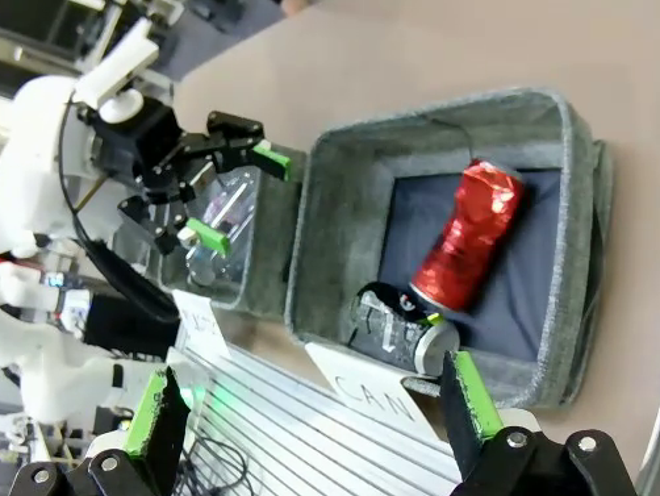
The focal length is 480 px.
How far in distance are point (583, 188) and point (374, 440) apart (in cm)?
47.0

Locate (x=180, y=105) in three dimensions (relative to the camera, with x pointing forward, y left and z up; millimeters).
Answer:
(1182, 388, 377)

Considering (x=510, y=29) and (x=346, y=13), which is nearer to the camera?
(x=510, y=29)

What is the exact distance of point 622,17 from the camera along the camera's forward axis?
0.354m

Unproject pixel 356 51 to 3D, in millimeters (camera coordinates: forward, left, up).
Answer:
(652, -42, 282)

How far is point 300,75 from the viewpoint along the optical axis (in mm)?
755

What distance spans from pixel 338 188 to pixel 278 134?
11.17 inches

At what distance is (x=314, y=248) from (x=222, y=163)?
0.138 metres

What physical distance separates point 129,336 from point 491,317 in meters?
1.919

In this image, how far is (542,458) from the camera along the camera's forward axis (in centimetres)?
9.6

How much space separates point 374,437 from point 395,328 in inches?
10.40

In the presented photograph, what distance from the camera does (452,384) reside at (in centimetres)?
12.7

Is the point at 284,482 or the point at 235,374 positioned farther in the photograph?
the point at 235,374

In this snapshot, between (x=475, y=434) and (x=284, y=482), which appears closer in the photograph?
(x=475, y=434)

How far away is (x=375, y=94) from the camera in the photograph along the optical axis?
1.967ft

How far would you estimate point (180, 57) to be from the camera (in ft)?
13.792

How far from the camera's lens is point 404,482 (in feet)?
1.919

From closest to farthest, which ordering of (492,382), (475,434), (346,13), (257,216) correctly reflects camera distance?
(475,434) < (492,382) < (257,216) < (346,13)

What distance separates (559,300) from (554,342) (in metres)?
0.027

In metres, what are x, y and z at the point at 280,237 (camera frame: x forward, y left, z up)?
(0.597, 0.061, 0.013)

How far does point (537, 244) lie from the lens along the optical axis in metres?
0.383

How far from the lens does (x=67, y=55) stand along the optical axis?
4.905m

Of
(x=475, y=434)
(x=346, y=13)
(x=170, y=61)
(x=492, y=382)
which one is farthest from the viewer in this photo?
(x=170, y=61)
